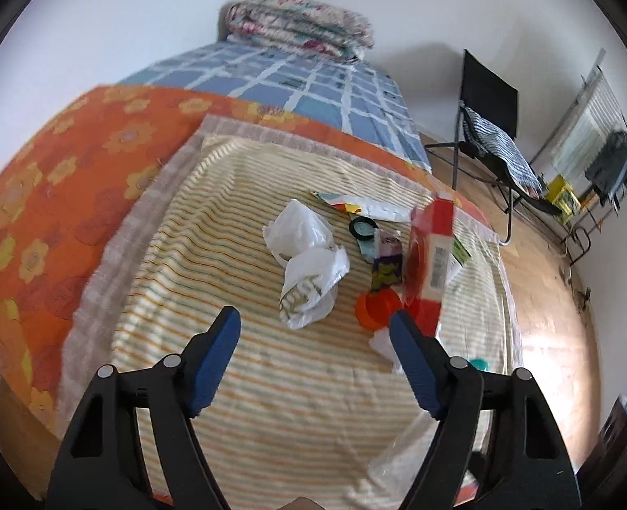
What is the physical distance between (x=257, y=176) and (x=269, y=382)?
24.8 cm

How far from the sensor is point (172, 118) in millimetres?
358

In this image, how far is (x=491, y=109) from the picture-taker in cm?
101.6

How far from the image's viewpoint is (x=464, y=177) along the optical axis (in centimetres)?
138.7

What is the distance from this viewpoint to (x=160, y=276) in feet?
0.66

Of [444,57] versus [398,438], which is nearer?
[398,438]

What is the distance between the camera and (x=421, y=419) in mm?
210

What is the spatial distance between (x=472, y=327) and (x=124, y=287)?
0.44 meters

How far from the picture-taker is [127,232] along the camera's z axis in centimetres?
21.9

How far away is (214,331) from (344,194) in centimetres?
29.5

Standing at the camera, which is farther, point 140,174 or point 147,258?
point 140,174

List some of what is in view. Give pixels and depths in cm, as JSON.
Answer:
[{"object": "white plastic bag", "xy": [307, 258], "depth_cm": 20.2}]

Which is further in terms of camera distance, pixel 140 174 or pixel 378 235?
pixel 140 174

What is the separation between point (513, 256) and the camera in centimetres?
108.5

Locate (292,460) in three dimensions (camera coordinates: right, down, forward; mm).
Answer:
(-18, 179, 162)

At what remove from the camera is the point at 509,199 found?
3.667ft

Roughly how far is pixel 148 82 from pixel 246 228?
0.64 metres

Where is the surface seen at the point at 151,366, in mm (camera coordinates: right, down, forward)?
(-135, 94, 161)
